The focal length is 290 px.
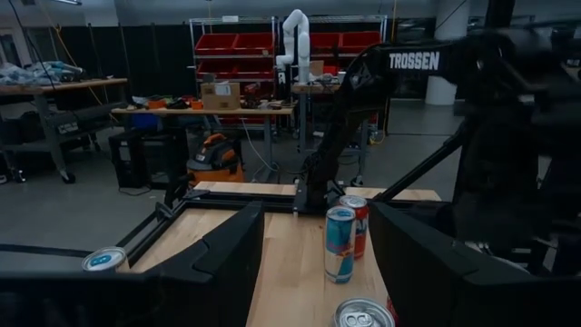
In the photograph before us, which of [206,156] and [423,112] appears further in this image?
[423,112]

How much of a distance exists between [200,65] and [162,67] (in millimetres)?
557

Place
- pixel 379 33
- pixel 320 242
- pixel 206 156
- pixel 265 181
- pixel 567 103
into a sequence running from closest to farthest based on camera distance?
pixel 567 103
pixel 320 242
pixel 206 156
pixel 265 181
pixel 379 33

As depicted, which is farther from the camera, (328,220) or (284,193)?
(284,193)

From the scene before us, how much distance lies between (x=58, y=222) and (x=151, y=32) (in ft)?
8.484

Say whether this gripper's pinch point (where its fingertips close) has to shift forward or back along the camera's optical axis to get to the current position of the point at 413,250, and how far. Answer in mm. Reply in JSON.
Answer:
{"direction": "back", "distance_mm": 34}

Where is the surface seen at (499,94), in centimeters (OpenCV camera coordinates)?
(19.1, -6.6, 26.7)

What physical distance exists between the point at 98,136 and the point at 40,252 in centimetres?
234.7

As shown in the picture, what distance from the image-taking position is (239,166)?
2.403m

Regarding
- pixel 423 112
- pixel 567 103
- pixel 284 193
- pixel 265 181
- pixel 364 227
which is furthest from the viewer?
pixel 423 112

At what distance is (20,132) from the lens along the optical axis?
3016 mm

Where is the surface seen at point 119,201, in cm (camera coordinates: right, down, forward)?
(-158.0, 31.9, 266.8)

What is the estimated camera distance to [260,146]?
11.896 ft

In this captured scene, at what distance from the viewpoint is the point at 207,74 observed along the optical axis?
11.537ft

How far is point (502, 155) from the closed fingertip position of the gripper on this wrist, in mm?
255

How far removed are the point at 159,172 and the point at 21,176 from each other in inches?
60.48

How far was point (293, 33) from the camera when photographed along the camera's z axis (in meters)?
2.390

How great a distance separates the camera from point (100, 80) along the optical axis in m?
3.420

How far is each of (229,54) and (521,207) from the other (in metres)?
3.774

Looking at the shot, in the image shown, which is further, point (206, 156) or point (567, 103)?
point (206, 156)

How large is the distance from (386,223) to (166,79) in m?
4.256

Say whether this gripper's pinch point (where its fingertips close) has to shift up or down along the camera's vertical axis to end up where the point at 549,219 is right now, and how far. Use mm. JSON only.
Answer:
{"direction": "down", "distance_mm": 29}

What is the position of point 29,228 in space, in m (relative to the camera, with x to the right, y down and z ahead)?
(-2.034, 0.481, 2.251)

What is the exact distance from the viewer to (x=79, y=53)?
151.73 inches

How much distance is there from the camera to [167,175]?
288.9cm

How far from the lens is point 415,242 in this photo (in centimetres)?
7.4

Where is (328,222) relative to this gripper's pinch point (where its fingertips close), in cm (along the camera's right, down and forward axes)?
(5.3, 8.0, 40.8)
